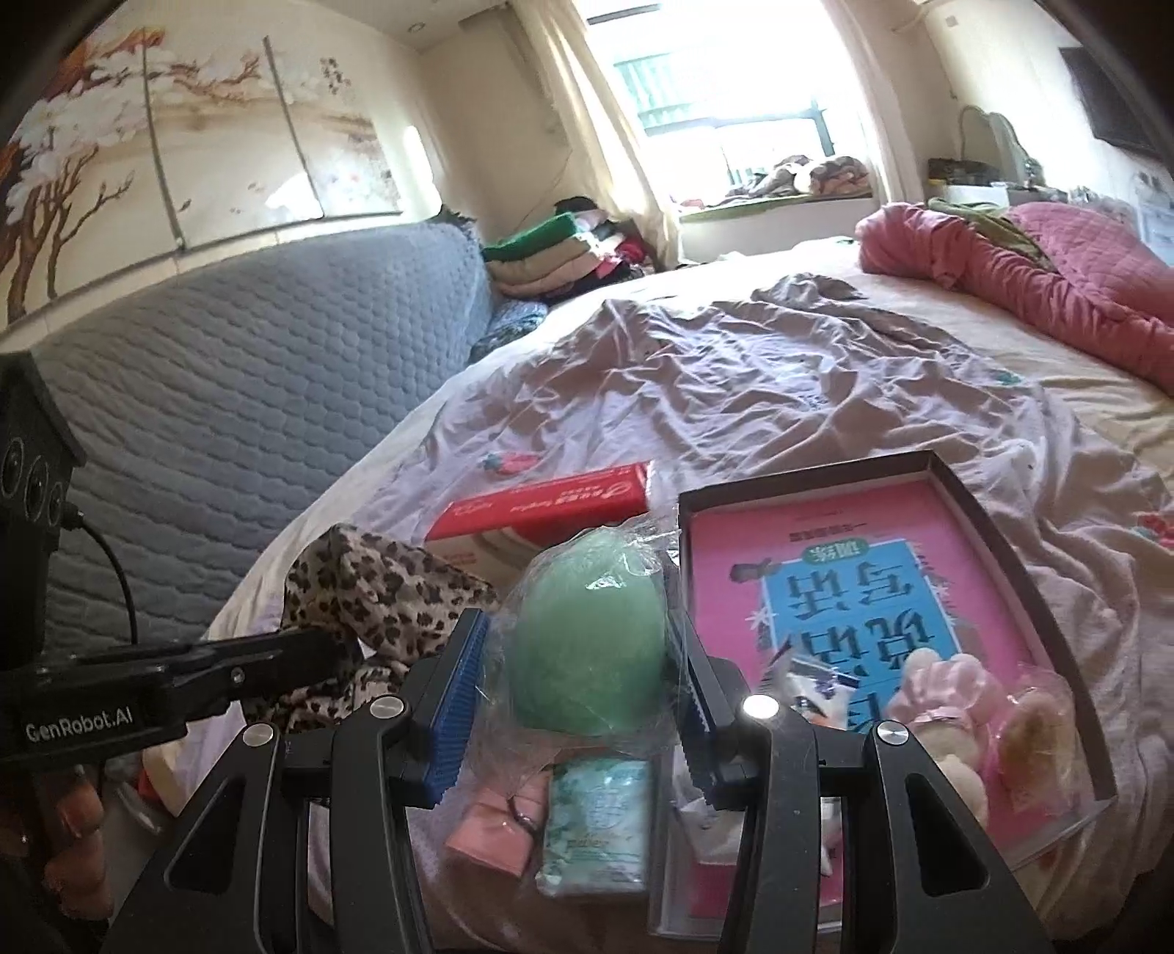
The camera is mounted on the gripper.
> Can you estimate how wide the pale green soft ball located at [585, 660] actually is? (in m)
0.035 m
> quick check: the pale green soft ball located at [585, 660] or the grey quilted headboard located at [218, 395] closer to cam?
the pale green soft ball
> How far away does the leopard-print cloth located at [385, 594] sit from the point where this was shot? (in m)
0.145 m
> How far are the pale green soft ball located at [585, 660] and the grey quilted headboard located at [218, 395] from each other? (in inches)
32.6 in
